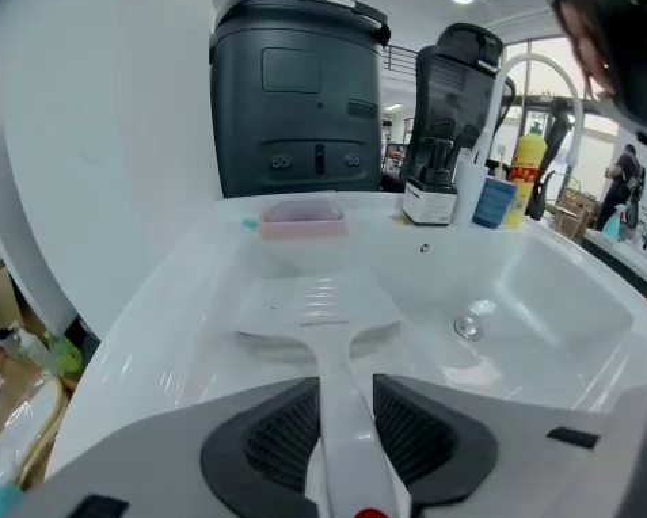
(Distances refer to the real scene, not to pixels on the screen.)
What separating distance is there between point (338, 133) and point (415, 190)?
1.254 ft

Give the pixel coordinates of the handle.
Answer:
(337, 402)

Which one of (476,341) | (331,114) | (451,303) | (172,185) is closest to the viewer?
(172,185)

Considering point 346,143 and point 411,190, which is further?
point 346,143

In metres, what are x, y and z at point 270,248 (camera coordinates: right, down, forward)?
(-0.072, -0.014, 0.277)

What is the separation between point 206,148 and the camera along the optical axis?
31.0 cm

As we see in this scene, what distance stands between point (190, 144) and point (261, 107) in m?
0.306

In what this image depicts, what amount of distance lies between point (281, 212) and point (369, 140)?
19.37 inches

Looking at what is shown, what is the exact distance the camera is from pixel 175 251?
21.5 centimetres

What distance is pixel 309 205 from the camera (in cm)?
31.1

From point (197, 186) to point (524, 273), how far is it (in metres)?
0.611

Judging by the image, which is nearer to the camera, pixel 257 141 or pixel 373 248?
pixel 373 248

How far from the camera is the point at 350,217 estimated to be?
315mm

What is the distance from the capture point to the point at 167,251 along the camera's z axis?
0.667 ft

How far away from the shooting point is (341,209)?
32.9 centimetres

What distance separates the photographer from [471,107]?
0.589 metres

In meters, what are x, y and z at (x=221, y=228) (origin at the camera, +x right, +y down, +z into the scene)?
(-0.149, -0.046, 0.290)

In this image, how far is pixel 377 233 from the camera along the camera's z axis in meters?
0.295
